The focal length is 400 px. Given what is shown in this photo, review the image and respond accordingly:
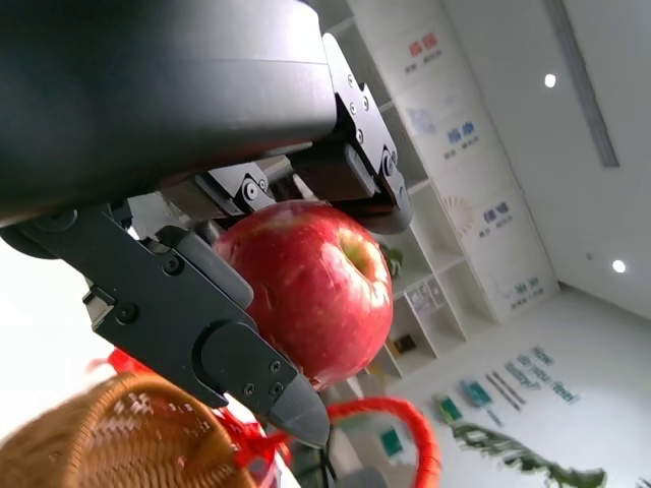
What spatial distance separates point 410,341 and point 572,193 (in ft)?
6.574

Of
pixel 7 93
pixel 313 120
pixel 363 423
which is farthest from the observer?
pixel 363 423

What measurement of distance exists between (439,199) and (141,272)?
12.160 ft

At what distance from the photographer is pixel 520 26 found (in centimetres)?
265.1

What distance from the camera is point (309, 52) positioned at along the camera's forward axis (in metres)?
0.088

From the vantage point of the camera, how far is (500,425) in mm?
2915

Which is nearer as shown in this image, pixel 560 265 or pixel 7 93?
pixel 7 93

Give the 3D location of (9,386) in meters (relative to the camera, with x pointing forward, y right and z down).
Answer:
(0.254, -0.204, 0.091)

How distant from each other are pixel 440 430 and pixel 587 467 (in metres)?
1.032

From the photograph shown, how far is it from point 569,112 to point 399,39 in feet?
4.863

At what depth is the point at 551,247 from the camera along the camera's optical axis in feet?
12.072

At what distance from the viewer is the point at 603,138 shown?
249.0cm

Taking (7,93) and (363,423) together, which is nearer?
(7,93)

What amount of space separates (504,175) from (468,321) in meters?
1.476

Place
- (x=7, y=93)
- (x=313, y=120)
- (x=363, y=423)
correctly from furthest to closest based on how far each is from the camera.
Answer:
(x=363, y=423)
(x=313, y=120)
(x=7, y=93)

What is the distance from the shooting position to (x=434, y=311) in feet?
13.181

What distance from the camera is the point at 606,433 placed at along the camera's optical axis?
2483 mm

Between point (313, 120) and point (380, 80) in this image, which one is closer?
point (313, 120)

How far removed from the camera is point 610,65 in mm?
2204

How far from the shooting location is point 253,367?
0.332ft

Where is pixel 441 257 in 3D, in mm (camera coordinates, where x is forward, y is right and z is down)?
(3953, 1087, 134)

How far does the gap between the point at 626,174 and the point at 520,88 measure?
0.968 meters

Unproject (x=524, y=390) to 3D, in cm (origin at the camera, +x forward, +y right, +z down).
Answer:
(307.3, 148.5, 113.0)
